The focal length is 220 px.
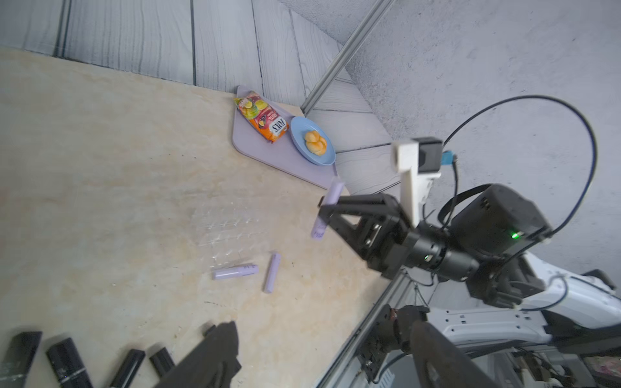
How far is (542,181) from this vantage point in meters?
0.551

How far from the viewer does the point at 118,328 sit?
0.274 metres

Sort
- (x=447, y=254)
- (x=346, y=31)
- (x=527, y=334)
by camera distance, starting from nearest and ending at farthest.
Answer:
(x=447, y=254), (x=527, y=334), (x=346, y=31)

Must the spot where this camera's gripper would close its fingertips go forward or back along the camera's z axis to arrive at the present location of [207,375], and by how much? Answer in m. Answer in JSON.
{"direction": "back", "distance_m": 0.026}

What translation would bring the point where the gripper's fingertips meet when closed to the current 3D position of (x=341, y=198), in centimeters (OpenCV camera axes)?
(2.9, -5.9, 16.6)

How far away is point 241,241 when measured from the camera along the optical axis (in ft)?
1.430

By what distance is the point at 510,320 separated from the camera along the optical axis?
40.1 centimetres

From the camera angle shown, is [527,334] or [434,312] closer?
[527,334]

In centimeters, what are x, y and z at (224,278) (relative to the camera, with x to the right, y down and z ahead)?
(-16.5, 12.1, 38.4)

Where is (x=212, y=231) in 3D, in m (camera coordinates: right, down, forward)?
(-0.197, 0.046, 0.405)

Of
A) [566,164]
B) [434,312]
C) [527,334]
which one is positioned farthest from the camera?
[566,164]

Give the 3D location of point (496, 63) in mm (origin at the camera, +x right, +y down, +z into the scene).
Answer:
(461, -345, 561)

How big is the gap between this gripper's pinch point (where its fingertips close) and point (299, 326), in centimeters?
39.0

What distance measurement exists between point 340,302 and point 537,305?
35.8 centimetres

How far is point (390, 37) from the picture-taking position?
0.702m

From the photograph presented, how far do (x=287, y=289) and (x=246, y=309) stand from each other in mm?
96

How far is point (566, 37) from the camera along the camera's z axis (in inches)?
18.94

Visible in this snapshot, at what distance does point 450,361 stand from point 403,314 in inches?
19.74

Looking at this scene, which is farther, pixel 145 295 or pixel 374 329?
pixel 374 329

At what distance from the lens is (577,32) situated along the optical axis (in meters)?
0.470

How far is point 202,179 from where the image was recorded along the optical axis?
440mm

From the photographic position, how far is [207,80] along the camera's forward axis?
579 mm

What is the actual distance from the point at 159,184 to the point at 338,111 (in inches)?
26.34

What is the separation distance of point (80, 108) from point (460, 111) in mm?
853

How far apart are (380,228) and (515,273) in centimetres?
17.8

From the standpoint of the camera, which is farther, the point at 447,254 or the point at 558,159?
the point at 558,159

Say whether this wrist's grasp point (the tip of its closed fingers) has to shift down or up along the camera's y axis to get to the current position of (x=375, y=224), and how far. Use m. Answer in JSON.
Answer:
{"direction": "up", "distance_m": 0.031}
